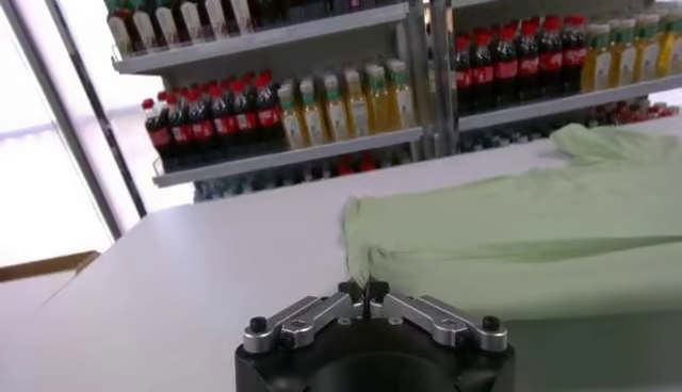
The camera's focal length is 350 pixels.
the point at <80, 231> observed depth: 1.937 m.
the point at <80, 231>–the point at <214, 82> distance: 1.367 m.
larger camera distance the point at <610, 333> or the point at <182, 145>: The point at <182, 145>.
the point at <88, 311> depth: 0.375 m.
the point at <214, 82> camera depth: 1.242 m.
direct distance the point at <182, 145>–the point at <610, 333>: 1.154 m.
